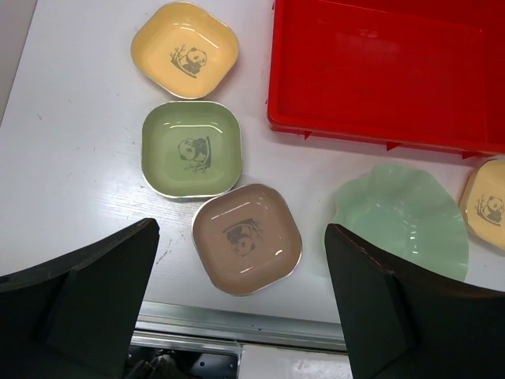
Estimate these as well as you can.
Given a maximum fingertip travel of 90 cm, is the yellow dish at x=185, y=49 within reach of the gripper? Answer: yes
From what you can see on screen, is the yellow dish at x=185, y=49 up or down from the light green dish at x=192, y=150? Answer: up
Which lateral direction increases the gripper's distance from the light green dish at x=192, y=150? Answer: right
